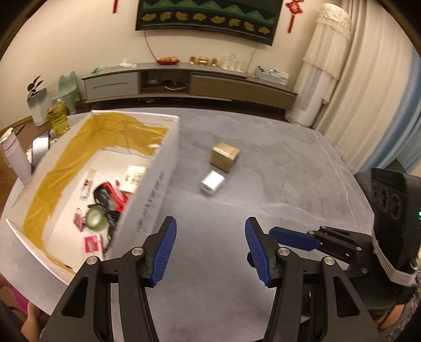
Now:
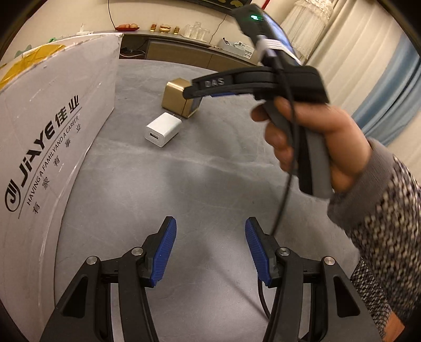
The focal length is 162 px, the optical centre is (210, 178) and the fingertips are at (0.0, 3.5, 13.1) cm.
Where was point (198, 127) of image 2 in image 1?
[235, 178]
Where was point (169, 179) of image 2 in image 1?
[215, 216]
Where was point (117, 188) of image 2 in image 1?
[181, 223]
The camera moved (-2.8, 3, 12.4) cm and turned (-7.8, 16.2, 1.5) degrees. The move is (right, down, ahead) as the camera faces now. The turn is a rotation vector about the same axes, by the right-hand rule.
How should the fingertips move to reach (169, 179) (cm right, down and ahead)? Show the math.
Match in image 1: (215, 216)
Lens distortion: too large to triangulate
Estimated depth: about 17.2 cm
Right of the camera = (x - centre x) * depth / focal length = (169 - 210) * 17.2 / 162 = -4.4 cm
Down from the camera = (y - centre y) * depth / focal length = (179 - 178) * 17.2 / 162 = 0.1 cm
From the fingertips = (right, down, depth) - fingertips = (-4.4, 0.1, 17.2) - (0.0, 3.5, 13.1) = (-4.4, -3.4, 4.1) cm
If I closed now, would that point be between the fingertips? no
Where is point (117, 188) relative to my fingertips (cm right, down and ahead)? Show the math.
Match in image 1: (181, 223)
Lens distortion: too large to triangulate
Estimated depth: about 14.2 cm
Right of the camera: about -9.2 cm
Down from the camera: about 1.0 cm
From the fingertips = (right, down, depth) - fingertips = (-9.2, 1.0, 14.2) - (0.0, 3.5, 13.1) = (-9.2, -2.5, 1.1) cm
If I closed now, would that point be between the fingertips? no
